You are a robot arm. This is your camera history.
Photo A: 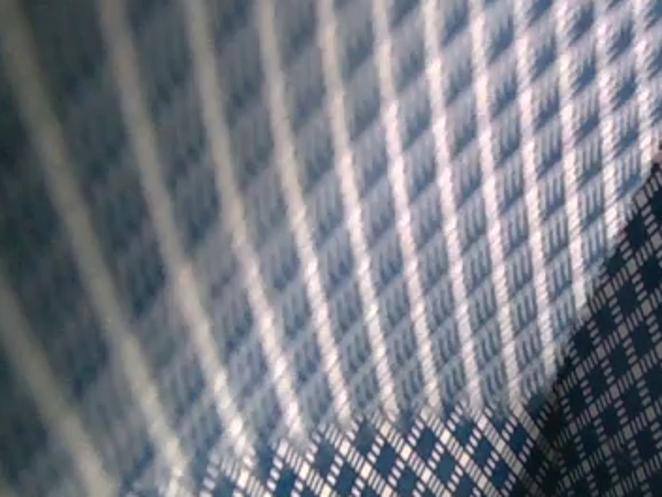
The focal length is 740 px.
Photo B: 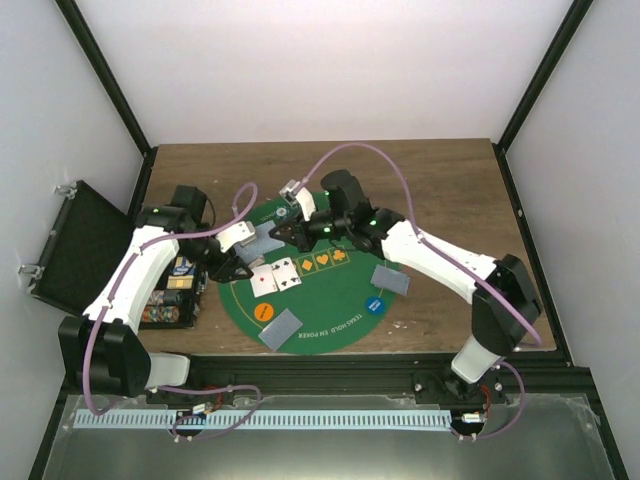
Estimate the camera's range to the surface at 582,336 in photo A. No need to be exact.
7 centimetres
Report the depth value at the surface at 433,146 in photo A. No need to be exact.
6 centimetres
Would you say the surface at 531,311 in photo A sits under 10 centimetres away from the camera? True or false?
True
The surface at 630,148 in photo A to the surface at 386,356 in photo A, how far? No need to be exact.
3 centimetres
